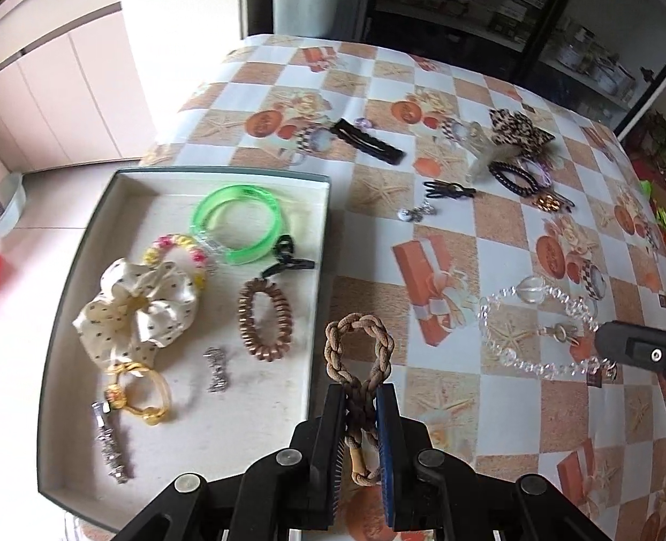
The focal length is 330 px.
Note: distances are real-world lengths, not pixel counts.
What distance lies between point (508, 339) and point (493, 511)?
8.91 inches

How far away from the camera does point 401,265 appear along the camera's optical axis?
27.5cm

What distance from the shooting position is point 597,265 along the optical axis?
29.7 cm

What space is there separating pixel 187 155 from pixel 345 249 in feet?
0.666

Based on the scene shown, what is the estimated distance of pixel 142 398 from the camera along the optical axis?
20.1 cm

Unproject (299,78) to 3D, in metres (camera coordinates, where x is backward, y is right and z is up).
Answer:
(-0.399, -0.051, 0.266)

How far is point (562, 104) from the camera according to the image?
0.781m

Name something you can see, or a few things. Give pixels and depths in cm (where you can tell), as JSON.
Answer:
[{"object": "black flat clip", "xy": [369, 140], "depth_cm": 34.1}, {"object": "leopard bow", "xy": [519, 128], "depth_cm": 34.7}, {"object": "green plastic bangle", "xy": [238, 222]}, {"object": "flat white tray", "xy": [91, 243], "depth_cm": 23.4}, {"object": "brown braided rope bracelet", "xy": [358, 350]}]

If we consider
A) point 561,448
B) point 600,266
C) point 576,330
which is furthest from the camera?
point 600,266

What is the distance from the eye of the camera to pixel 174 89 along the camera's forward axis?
1.958 feet

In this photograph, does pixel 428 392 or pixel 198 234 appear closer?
pixel 428 392

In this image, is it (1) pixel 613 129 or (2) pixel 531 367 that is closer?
(2) pixel 531 367

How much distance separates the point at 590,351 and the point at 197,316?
0.362 metres

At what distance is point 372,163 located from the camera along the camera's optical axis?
330mm

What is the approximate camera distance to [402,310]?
0.256 m

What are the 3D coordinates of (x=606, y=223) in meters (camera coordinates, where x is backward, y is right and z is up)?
(-0.331, 0.365, 0.077)

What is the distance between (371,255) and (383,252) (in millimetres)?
11

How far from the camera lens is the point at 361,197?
1.004ft
